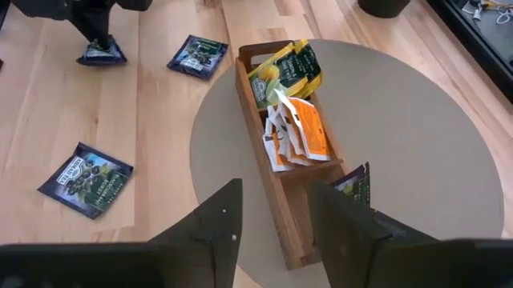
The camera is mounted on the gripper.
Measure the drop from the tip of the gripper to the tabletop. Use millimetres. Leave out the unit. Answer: 174
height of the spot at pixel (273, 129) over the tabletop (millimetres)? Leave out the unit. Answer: 54
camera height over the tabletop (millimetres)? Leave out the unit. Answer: 278
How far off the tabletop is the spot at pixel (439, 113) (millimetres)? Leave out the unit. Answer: 0
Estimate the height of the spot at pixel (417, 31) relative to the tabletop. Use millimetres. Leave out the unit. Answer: 0
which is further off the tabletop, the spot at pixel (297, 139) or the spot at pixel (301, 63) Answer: spot at pixel (297, 139)
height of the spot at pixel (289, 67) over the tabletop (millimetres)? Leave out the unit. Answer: 61
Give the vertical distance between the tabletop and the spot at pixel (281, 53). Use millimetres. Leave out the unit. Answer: 60
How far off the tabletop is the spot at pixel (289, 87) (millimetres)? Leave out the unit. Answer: 56
